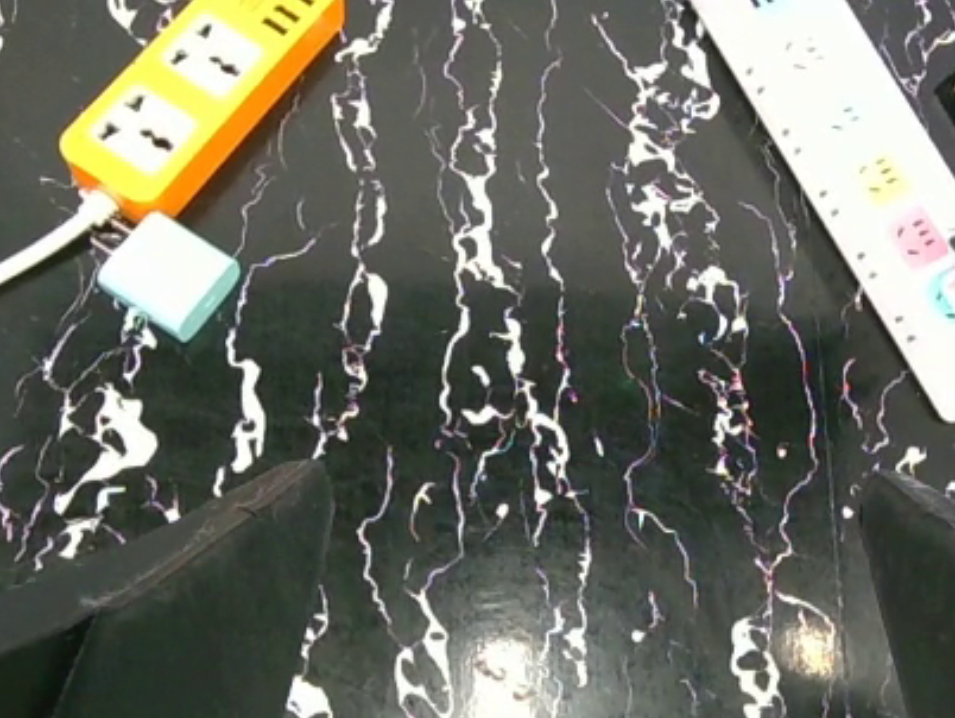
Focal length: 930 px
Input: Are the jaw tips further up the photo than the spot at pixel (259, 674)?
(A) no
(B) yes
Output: B
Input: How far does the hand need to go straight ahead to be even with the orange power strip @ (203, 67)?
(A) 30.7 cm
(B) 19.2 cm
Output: A
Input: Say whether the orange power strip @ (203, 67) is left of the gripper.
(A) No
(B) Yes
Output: B
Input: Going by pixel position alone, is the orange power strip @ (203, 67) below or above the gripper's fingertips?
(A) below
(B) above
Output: B
